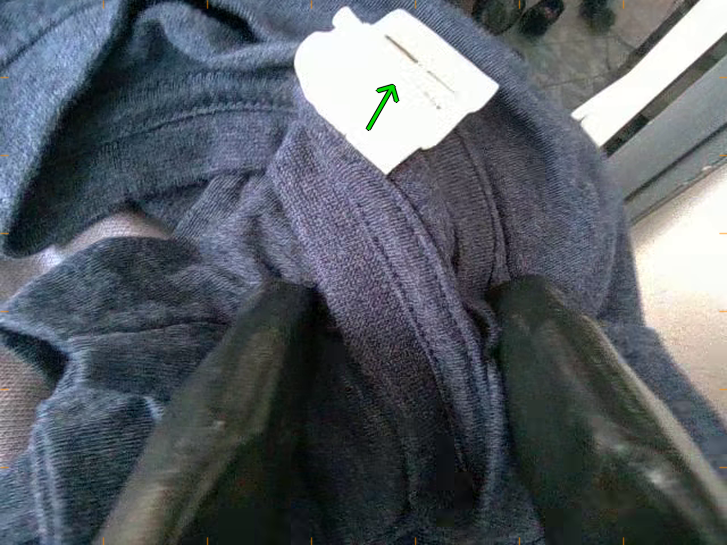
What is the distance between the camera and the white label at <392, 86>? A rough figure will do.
9 centimetres
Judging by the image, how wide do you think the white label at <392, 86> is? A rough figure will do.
3 centimetres
